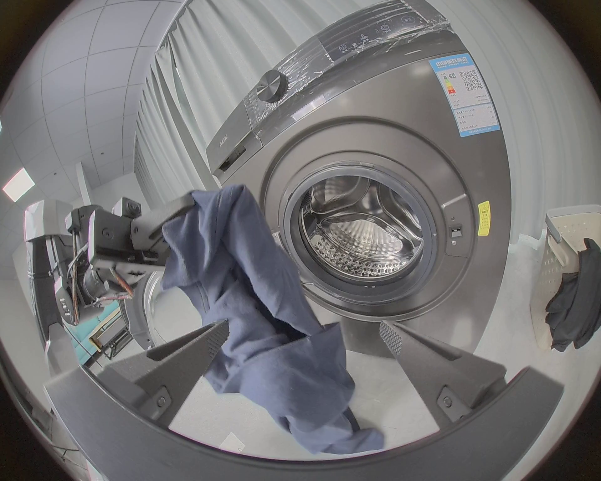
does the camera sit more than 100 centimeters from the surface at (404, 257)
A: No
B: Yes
A: No
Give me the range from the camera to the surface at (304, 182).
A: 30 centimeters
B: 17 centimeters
A: 30 centimeters
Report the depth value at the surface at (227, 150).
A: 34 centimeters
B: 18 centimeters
A: 34 centimeters
